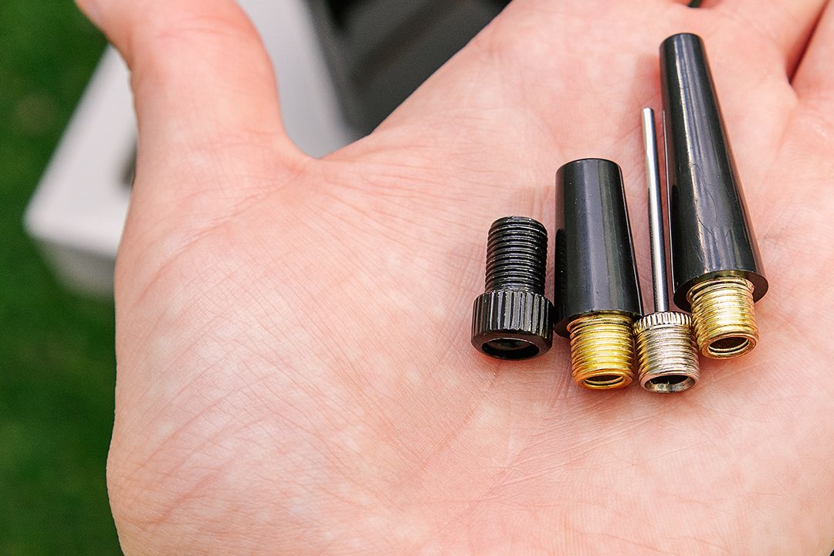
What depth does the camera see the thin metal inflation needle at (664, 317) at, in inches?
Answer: 9.2 in
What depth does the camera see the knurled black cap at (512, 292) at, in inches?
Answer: 9.1 in
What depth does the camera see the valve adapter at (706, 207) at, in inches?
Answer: 9.5 in
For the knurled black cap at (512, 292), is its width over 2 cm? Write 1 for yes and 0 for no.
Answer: 0
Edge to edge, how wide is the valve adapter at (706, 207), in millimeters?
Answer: 10 mm
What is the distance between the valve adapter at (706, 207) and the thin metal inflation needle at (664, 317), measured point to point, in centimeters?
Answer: 1.8 cm
